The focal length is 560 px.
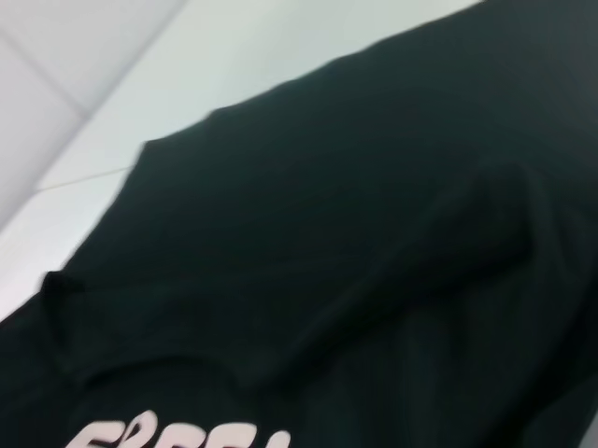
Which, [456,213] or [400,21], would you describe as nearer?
[456,213]

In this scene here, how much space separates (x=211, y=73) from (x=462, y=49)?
42.2cm

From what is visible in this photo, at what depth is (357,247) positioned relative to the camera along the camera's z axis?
36.1 cm

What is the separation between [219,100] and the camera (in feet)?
2.287

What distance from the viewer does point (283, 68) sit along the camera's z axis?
64.5 centimetres

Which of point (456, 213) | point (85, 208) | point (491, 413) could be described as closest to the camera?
point (491, 413)

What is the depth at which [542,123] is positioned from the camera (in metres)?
0.344

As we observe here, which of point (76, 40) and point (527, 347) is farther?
point (76, 40)

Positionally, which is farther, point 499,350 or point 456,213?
point 456,213

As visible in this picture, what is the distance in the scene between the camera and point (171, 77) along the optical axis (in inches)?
34.63

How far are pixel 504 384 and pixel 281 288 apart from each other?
16.4 cm

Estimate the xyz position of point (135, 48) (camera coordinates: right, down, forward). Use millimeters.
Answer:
(-313, -330, 1059)

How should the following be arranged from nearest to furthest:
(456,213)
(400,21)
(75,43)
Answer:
(456,213) → (400,21) → (75,43)

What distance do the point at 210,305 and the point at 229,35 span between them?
0.571 m

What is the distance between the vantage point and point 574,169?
306mm

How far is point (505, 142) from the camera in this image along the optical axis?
0.350 meters

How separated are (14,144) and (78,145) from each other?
95mm

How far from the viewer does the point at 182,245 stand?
0.480m

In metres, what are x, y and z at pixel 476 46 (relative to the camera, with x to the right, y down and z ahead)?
(0.133, -0.139, 0.440)

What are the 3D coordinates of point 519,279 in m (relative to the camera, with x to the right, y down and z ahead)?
(0.104, 0.026, 0.277)

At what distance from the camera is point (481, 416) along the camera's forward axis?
23.9 cm

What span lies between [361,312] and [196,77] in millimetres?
592

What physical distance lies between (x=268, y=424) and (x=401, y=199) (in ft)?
0.532
